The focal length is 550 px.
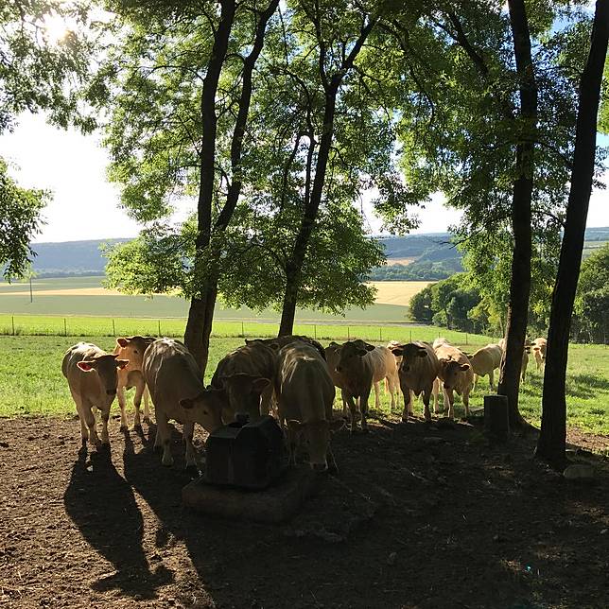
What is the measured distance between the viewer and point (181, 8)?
14477 mm

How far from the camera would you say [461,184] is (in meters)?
10.9

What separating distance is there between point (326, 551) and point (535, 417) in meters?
10.4

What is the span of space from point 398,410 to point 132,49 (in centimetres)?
1322

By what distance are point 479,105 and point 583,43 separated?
7.48ft

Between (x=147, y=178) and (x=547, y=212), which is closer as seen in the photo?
(x=547, y=212)

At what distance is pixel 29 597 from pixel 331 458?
4849 millimetres

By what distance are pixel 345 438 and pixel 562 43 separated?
8.29 m

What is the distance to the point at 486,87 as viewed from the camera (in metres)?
10.6

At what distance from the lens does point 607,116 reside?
1271 cm

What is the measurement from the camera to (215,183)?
1908 cm

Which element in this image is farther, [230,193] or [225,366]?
[230,193]

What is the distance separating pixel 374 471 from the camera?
9.04 m

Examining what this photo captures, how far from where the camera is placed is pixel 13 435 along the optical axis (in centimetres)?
1142

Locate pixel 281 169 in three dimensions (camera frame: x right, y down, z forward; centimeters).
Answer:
(-64, -372, 1513)

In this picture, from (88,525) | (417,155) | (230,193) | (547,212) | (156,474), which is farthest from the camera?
(417,155)

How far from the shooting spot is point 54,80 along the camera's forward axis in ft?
40.0

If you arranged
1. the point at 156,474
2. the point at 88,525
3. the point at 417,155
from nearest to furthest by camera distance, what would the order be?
1. the point at 88,525
2. the point at 156,474
3. the point at 417,155

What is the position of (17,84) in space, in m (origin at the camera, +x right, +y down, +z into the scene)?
(-6.13, -4.70, 11.71)

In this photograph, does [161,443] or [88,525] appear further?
[161,443]

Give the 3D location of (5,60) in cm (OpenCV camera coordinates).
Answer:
(-635, -519, 1163)

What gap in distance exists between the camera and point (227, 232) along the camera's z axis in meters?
13.7

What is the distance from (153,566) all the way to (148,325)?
58.9 metres
